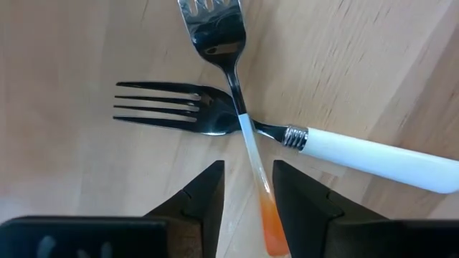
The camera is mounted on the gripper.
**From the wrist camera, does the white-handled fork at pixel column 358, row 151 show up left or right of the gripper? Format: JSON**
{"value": "right"}

